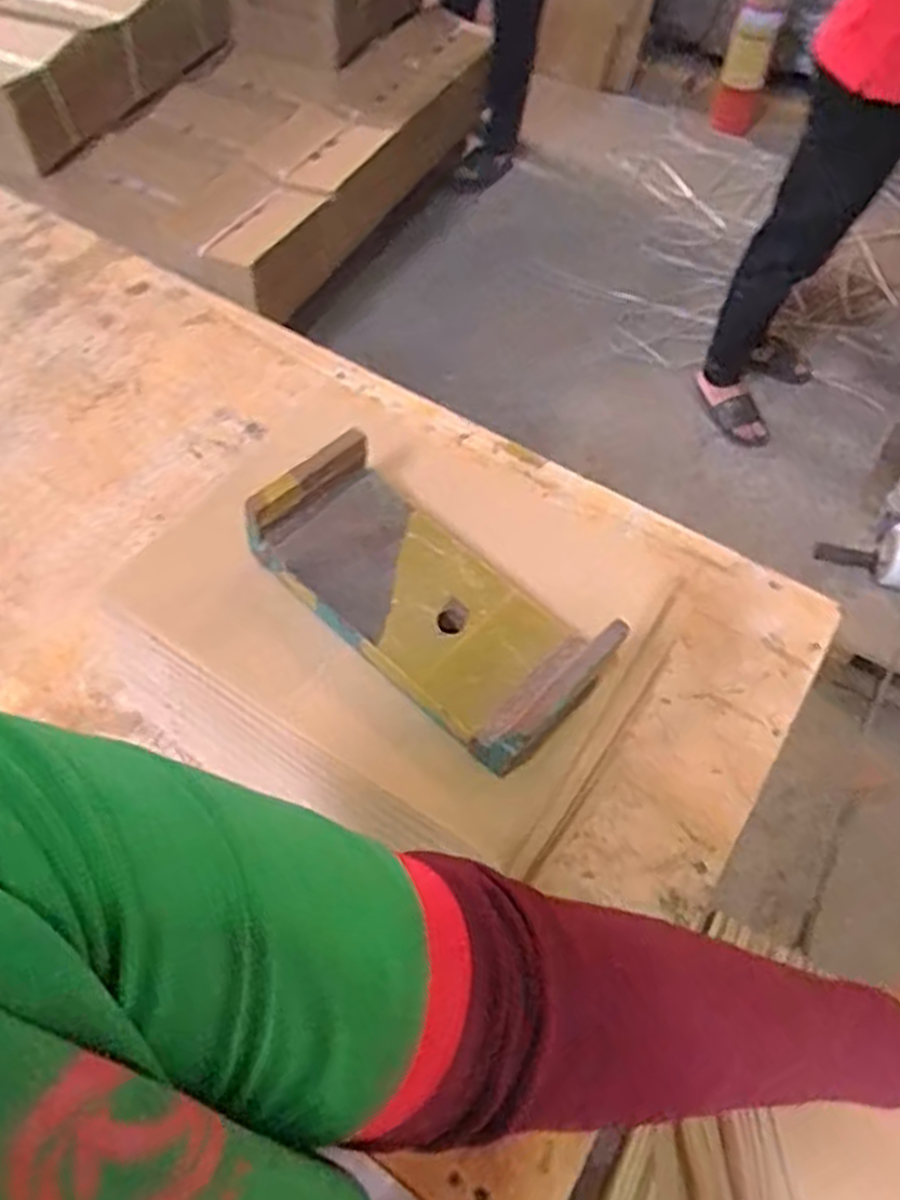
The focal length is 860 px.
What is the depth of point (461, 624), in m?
0.508
